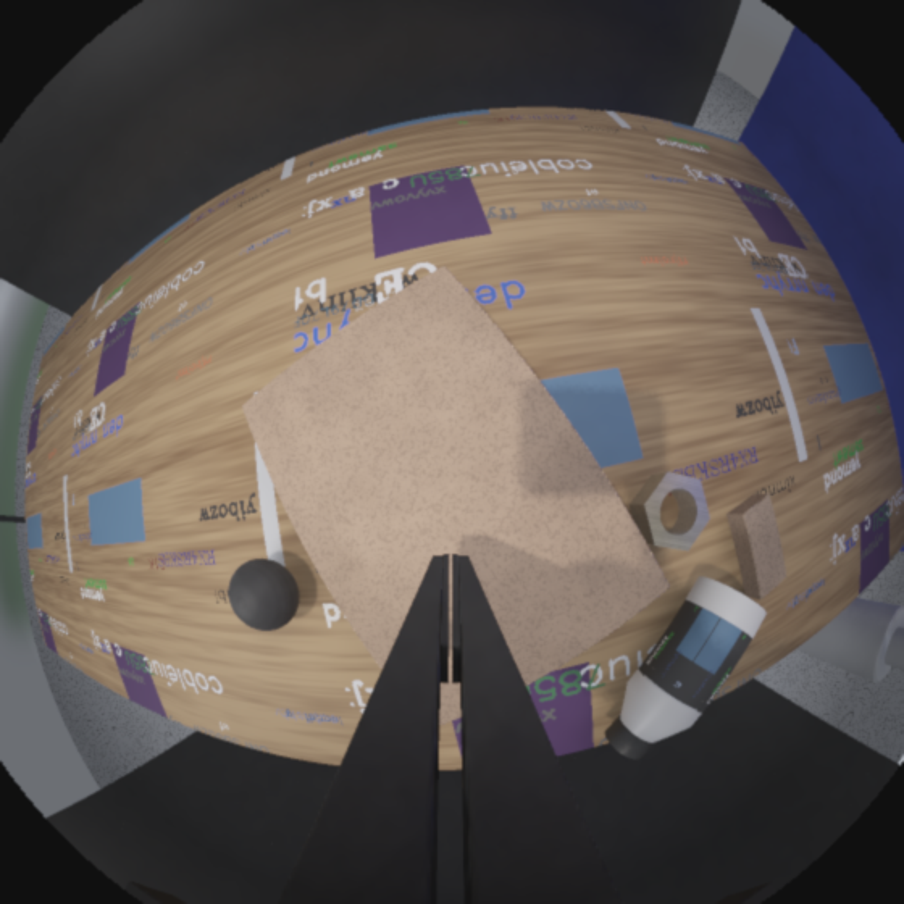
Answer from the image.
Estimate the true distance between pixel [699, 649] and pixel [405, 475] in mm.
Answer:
roughly 167 mm
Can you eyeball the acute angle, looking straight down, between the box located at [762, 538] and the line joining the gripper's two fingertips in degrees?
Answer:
roughly 68 deg
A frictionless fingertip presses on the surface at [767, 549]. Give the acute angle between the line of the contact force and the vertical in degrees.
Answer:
roughly 0 deg
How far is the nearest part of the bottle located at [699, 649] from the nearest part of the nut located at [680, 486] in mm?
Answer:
roughly 19 mm
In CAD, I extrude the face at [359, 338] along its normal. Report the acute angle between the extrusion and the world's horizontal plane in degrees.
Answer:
roughly 90 deg
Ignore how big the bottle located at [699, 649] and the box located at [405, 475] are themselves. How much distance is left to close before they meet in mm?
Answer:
roughly 29 mm
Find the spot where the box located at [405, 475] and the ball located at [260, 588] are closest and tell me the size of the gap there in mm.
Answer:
roughly 30 mm
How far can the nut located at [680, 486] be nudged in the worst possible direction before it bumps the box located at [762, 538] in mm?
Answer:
roughly 29 mm
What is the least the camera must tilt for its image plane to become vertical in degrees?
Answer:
roughly 80 deg
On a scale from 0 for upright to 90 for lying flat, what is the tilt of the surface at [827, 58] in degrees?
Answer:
roughly 0 deg
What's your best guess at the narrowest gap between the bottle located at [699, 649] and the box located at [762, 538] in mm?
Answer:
roughly 15 mm
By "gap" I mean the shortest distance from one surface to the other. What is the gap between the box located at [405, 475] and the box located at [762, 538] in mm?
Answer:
roughly 72 mm
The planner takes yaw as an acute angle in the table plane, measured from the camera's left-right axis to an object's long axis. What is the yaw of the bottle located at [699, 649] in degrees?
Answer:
roughly 56 deg
